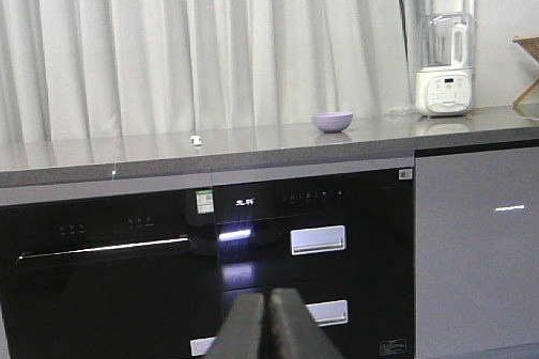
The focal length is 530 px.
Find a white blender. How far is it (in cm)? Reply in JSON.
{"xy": [445, 66], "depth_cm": 189.8}
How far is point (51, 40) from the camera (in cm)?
189.3
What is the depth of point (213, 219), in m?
1.469
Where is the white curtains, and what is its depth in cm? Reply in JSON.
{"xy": [169, 34], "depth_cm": 193.0}
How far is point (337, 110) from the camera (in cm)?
212.6
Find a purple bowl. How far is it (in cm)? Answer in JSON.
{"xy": [334, 120], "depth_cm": 165.4}
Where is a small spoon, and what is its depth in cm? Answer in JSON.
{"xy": [195, 139], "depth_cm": 169.4}
